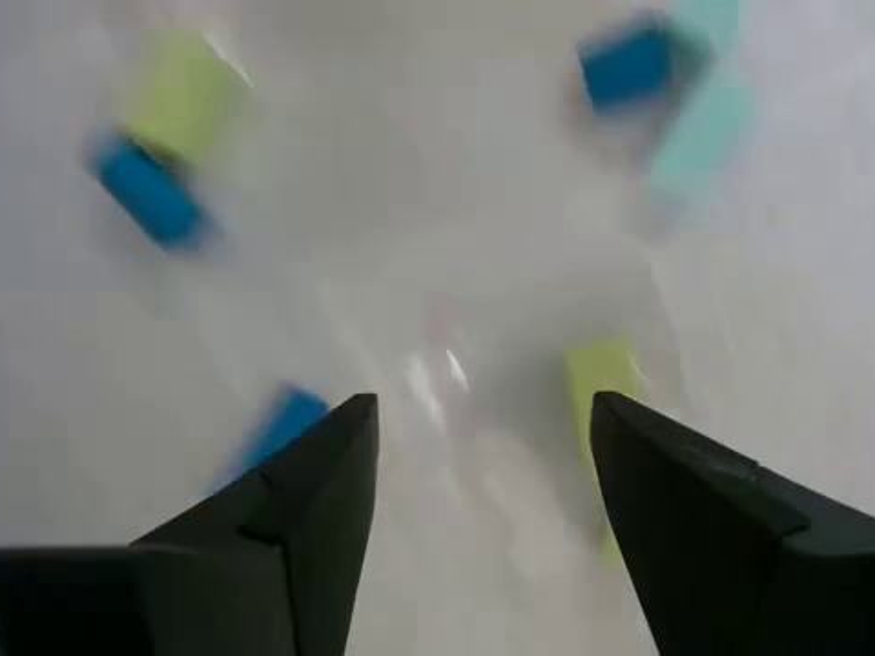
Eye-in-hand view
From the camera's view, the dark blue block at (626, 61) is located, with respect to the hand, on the right.
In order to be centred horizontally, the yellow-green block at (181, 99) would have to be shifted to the right.
